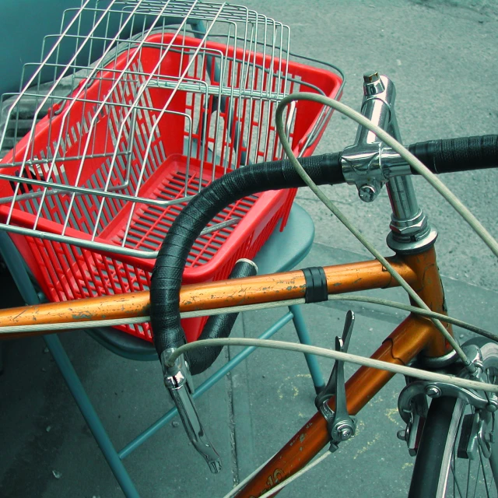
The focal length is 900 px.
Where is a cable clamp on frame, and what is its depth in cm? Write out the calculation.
Location: (315, 285)
Edges: (313, 266), (317, 302)
Apparent size = √((317 − 313)² + (302 − 266)²) = 36 px
True size ≈ 3.0 cm
Depth = focal length × true size / apparent size = 900 × 3.0 / 36 = 75.0 cm
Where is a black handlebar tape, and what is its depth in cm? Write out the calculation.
Location: (203, 217)
Edges: (150, 321), (335, 153)
Apparent size = √((335 − 150)² + (321 − 153)²) = 250 px
True size ≈ 20.0 cm
Depth = focal length × true size / apparent size = 900 × 20.0 / 250 = 72.0 cm
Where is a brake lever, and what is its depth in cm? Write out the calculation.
Location: (187, 407)
Edges: (166, 351), (214, 472)
Apparent size = √((214 − 166)² + (472 − 351)²) = 130 px
True size ≈ 10.3 cm
Depth = focal length × true size / apparent size = 900 × 10.3 / 130 = 71.3 cm
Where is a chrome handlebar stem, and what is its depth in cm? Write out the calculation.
Location: (387, 169)
Edges: (365, 74), (408, 253)
Apparent size = √((408 − 365)² + (253 − 74)²) = 184 px
True size ≈ 15.2 cm
Depth = focal length × true size / apparent size = 900 × 15.2 / 184 = 74.3 cm
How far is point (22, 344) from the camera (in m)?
1.525
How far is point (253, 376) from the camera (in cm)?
149.0
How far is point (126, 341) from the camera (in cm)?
102.8
